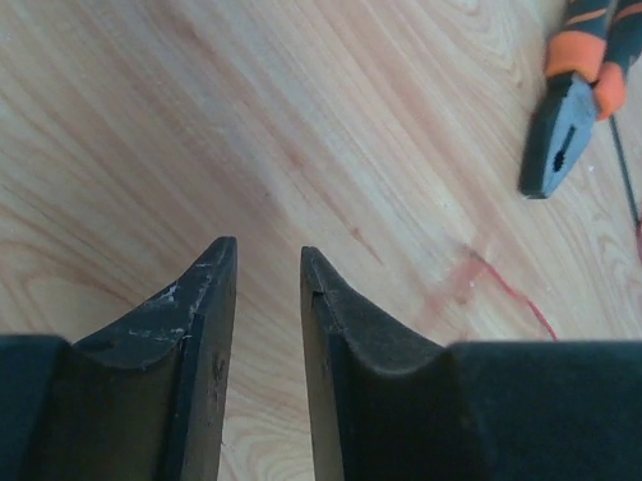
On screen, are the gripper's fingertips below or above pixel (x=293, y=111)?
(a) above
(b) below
b
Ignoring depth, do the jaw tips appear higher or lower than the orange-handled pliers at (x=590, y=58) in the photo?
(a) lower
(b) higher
a
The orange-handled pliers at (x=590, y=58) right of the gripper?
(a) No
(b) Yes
b
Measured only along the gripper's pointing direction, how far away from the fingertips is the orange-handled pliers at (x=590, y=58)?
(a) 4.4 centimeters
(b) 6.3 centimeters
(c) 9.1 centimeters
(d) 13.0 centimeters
d
